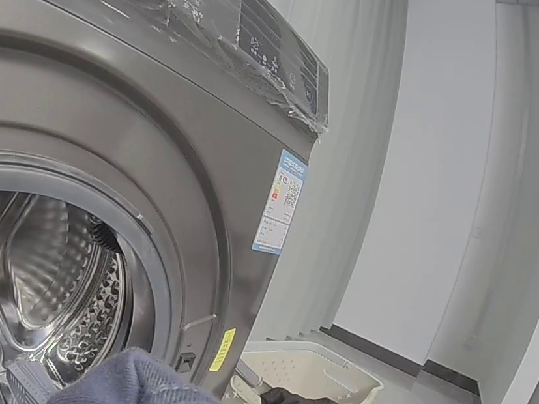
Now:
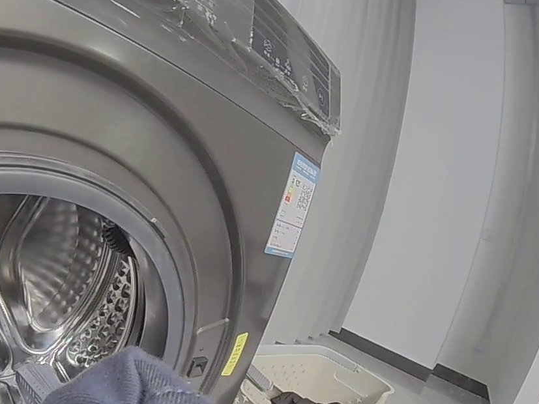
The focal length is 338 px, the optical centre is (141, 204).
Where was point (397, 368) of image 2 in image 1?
[388, 364]
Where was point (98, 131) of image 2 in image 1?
[85, 128]
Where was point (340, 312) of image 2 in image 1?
[331, 308]
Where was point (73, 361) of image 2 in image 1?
[63, 358]
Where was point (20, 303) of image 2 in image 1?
[10, 300]
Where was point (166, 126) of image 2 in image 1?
[153, 123]
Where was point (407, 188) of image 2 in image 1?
[397, 186]
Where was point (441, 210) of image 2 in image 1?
[431, 207]
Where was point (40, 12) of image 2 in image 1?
[27, 11]
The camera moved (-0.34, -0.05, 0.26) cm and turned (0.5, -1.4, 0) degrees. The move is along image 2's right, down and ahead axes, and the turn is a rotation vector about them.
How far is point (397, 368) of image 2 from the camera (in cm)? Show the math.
Same point in image 1: (388, 364)
Lens distortion: too large to triangulate
Depth by eye ≈ 176.8 cm
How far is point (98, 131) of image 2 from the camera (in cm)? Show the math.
Same point in image 1: (85, 128)
Lens distortion: small
Without the rotation = (85, 128) rotated by (-0.5, 1.4, 0) degrees = (94, 131)
Shift in x = 94 − 98 = -4 px, too small to triangulate
Depth by eye ≈ 21.8 cm
